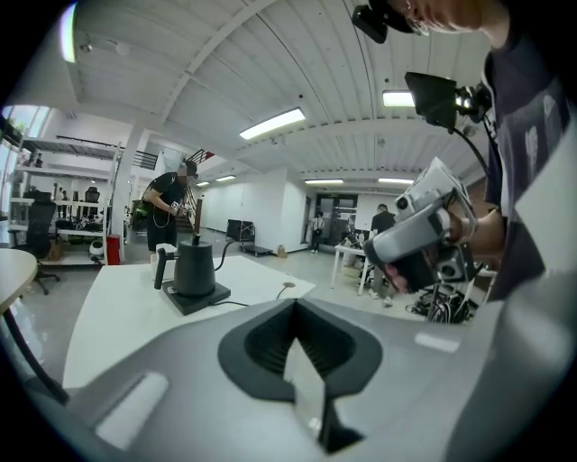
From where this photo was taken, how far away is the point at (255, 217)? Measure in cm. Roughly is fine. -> Around 447 cm.
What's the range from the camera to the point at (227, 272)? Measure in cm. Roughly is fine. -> Around 61 cm.
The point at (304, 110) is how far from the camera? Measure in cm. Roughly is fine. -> Around 174 cm.
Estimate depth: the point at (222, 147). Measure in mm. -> Around 2923 mm.
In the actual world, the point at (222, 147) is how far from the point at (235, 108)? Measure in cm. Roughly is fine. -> Around 146 cm.
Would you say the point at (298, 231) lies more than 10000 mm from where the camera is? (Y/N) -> N.
